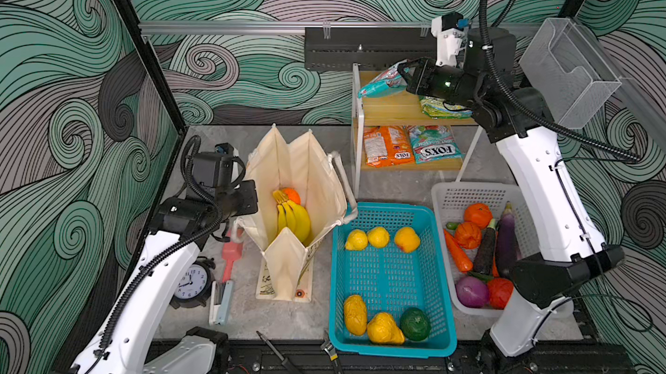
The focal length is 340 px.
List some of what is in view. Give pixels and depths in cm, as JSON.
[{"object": "orange tangerine", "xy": [291, 194], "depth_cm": 98.2}, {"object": "cream floral tote bag", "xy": [303, 189], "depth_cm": 104.3}, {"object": "orange Fox's candy bag", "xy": [383, 146], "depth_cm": 93.6}]
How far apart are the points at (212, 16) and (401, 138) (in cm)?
63.2
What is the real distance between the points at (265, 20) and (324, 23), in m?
0.169
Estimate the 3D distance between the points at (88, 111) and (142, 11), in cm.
33.1
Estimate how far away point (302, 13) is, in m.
0.958
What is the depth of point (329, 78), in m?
1.114
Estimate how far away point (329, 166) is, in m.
0.776
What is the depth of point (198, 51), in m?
1.043
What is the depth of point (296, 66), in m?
1.073
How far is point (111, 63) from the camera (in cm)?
88.8
